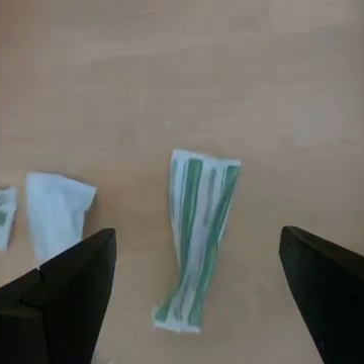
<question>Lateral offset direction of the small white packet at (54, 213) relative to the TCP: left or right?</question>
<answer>I'm going with left.</answer>
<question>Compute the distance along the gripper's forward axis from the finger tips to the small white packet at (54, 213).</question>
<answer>5 centimeters from the fingertips.</answer>
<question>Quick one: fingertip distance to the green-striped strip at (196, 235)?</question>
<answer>Distance is 6 centimeters.</answer>
